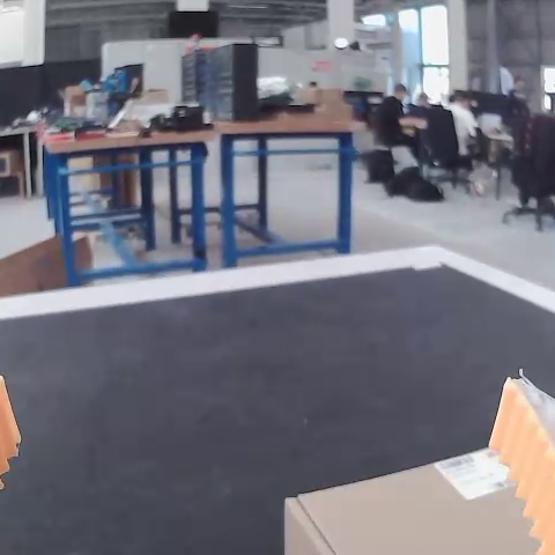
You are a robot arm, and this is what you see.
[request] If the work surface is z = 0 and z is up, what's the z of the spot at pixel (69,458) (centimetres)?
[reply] 0
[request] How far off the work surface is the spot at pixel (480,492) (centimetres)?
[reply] 9
